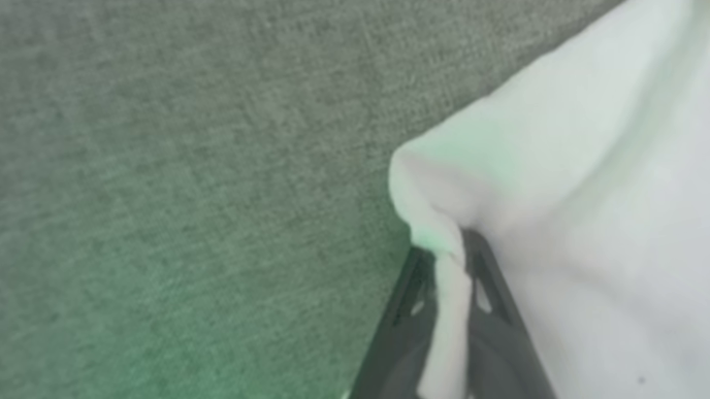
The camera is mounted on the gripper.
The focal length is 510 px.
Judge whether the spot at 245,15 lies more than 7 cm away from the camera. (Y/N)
Y
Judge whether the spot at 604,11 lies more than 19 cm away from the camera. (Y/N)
N
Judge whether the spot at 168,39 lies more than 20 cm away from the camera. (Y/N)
N
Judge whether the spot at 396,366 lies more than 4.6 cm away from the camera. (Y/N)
Y
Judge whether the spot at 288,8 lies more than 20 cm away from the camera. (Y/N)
N
